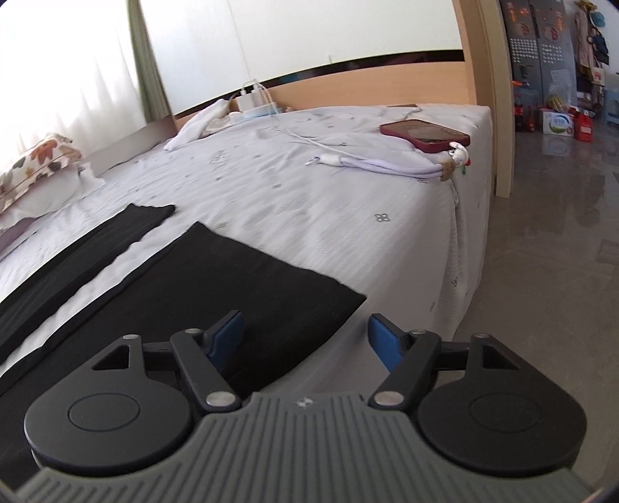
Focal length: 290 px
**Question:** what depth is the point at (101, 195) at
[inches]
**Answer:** Approximately 29.8 in

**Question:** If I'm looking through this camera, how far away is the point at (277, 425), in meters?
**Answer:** Approximately 0.049 m

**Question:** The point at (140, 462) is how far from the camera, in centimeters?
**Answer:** Approximately 3.4 cm

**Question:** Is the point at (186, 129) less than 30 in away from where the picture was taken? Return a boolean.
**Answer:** False

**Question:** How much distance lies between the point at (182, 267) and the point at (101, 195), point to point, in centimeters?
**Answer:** Approximately 79.3 cm

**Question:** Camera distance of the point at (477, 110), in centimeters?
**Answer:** Approximately 48.0 cm

